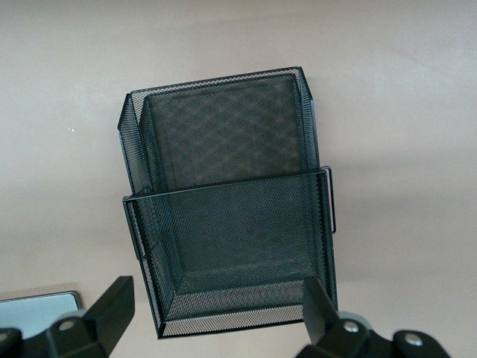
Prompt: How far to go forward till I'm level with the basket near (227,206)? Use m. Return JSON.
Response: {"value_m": 0.337}

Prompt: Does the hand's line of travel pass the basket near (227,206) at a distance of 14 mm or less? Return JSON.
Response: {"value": false}

